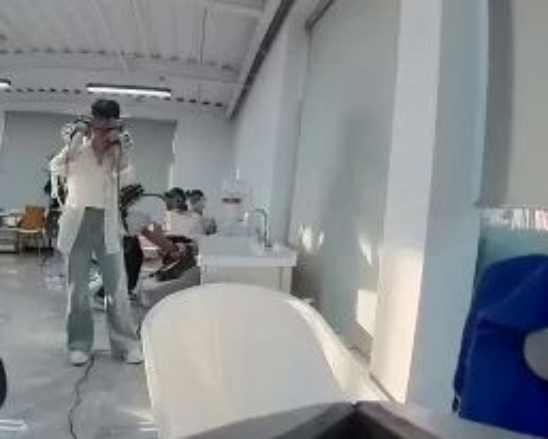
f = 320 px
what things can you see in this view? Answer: there's a person standing with their hands up near their face, a few people further back, a white sink counter with a tap, a smooth white curved object up front, window blinds and something blue on the right.
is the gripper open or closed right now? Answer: i can't tell, since the gripper's jaws can't be made out clearly in this view.
Which is closest to the camera between the blue cloth at pixel 508,376 and the point at 429,194? Answer: The blue cloth at pixel 508,376.
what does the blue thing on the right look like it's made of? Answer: some kind of fabric
Determine the distance from the blue cloth at pixel 508,376 to the point at 399,186. Answer: 0.81 m.
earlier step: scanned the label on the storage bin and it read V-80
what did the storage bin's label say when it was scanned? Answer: V-80
